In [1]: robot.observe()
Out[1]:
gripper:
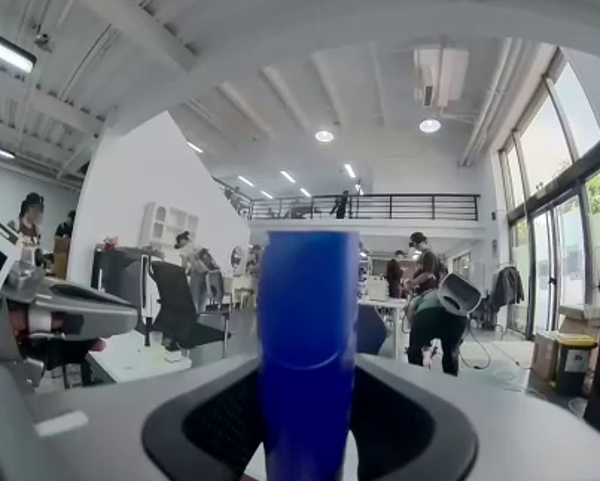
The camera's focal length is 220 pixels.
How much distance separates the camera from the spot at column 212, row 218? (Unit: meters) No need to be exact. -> 4.7
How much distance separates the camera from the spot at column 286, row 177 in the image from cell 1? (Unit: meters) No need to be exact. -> 9.3
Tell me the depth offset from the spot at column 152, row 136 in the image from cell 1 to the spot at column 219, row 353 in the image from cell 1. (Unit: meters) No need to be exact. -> -1.0
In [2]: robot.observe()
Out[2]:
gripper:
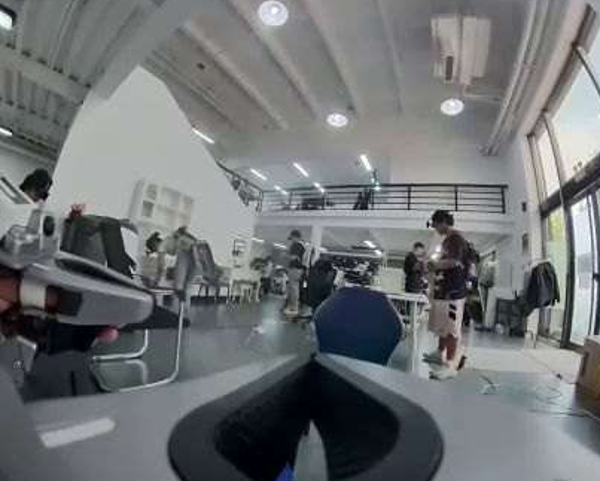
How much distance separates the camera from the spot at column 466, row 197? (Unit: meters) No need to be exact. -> 4.8
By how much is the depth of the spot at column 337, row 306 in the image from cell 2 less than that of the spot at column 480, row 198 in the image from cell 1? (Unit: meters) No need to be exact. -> 3.9
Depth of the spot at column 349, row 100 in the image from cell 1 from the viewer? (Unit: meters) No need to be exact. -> 5.6
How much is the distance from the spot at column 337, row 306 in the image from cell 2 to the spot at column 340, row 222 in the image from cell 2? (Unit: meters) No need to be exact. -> 5.1
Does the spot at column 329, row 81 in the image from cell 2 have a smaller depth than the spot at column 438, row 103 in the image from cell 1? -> No.
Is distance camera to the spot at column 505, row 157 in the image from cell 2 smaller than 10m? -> Yes.
